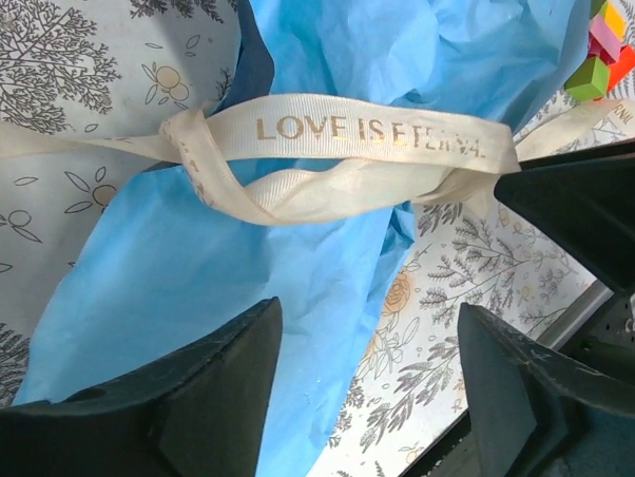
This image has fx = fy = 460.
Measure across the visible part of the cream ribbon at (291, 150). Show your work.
Real span ≈ 4.6 cm
Edge pixels: (290, 94), (293, 223)
Span in the image = √((293 − 290)² + (223 − 94)²) = 129 px
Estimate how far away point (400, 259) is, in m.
0.224
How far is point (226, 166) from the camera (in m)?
0.150
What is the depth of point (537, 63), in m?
0.223
